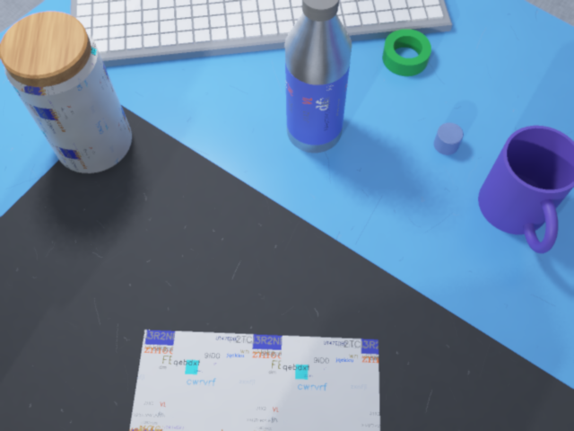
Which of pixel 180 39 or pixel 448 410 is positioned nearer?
pixel 448 410

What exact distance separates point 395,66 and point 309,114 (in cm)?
15.2

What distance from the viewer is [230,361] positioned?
1.792 ft

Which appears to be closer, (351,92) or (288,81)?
(288,81)

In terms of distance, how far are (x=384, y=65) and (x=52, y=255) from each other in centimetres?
40.5

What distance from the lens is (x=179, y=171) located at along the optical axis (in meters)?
0.64

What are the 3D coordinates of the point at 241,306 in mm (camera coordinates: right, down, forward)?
(-42, 84, 569)

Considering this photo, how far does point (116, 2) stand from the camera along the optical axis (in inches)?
28.33

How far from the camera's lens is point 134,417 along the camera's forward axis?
525 mm

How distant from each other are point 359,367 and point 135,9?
0.47m

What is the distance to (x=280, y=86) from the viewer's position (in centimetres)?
68.3

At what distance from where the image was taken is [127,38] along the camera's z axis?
69.5 cm

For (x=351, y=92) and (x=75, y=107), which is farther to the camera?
(x=351, y=92)

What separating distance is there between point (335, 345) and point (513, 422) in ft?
0.53

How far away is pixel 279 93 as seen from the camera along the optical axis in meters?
0.68

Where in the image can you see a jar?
[66, 90]

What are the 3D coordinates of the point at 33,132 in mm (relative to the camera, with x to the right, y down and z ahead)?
(-270, -88, 659)

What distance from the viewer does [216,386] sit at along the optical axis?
1.760ft
